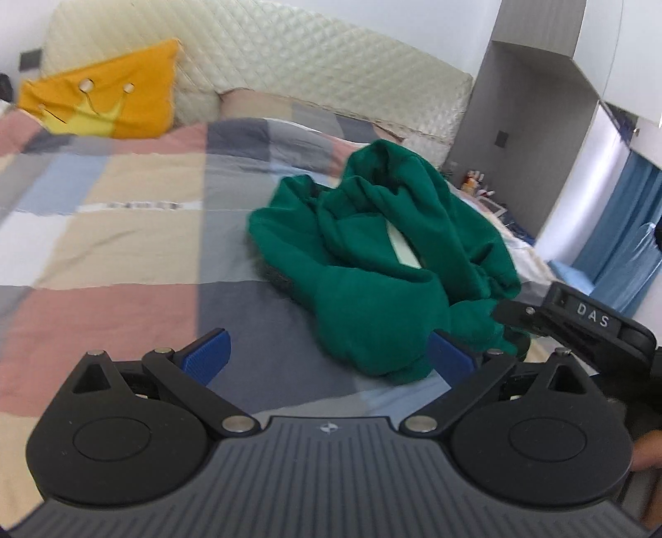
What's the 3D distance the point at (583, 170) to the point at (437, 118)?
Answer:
Roughly 76.5 cm.
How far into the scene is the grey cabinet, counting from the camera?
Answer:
Roughly 133.6 cm.
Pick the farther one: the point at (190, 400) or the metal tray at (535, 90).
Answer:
I don't see a metal tray.
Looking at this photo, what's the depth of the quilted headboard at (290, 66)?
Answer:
Roughly 92.6 cm.
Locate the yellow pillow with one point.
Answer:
(104, 102)
